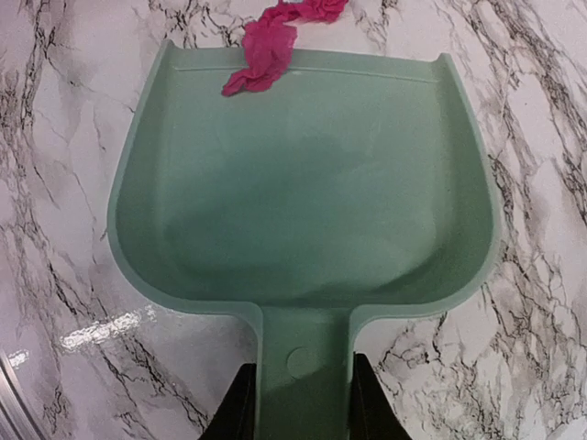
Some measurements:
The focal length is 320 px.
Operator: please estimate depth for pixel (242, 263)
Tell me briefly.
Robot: Estimated at 13.4 centimetres.
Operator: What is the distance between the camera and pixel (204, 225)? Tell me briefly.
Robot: The camera is 13.5 centimetres from pixel (204, 225).
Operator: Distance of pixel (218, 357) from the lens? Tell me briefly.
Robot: Close to 13.6 centimetres.
